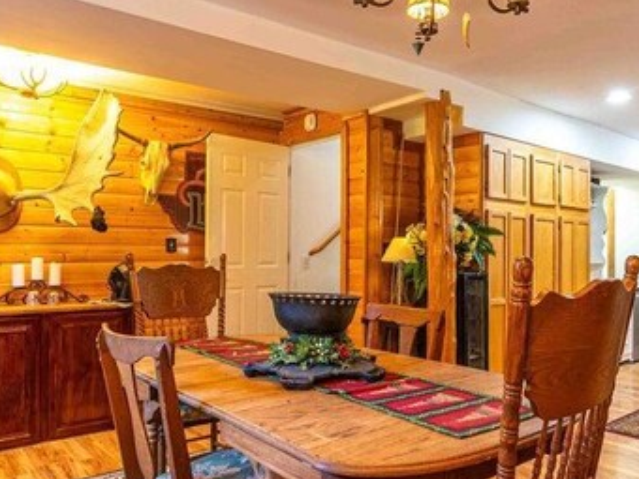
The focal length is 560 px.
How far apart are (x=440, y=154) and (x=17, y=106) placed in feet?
9.54

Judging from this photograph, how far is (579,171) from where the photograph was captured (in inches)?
206

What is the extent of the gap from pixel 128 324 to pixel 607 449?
3210mm

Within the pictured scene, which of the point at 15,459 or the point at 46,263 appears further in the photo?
the point at 46,263

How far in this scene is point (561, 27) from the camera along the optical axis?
9.96 feet

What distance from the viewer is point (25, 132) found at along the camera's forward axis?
401cm

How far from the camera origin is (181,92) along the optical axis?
4511mm

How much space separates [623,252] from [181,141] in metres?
5.95

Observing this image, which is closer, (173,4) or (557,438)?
(557,438)

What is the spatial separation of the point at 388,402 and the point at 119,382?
79 centimetres

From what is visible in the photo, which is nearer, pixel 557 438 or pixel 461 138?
pixel 557 438

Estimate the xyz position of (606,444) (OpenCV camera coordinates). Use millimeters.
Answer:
(1771, 1263, 3328)

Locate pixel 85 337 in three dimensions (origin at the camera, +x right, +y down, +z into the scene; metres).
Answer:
(-1.52, 0.64, 3.78)

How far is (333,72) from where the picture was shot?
11.0ft

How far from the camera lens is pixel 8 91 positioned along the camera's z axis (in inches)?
156

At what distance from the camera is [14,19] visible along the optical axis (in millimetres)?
2684

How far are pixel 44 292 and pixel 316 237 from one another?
6.97 feet

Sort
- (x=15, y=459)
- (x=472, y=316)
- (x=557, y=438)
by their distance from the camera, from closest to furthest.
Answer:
1. (x=557, y=438)
2. (x=15, y=459)
3. (x=472, y=316)

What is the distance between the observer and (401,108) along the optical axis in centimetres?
402

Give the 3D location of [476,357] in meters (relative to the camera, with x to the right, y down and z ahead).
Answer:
(1.17, 0.88, 4.06)

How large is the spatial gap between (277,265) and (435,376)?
307 cm

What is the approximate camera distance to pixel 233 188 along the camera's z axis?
4640 mm

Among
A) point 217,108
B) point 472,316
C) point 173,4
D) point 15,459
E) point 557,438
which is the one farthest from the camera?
point 217,108
